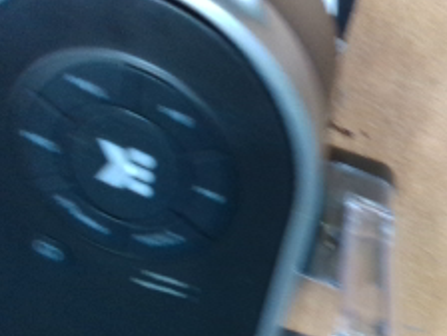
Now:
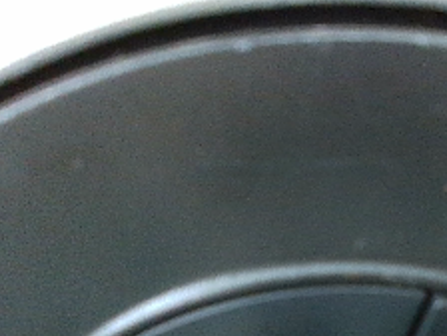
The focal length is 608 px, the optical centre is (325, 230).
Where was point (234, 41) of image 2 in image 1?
out of view
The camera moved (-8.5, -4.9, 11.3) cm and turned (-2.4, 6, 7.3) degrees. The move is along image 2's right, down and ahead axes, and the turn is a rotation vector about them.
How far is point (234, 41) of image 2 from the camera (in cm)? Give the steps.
Same point in image 1: out of view, so can't triangulate
Estimated depth: about 4.0 cm
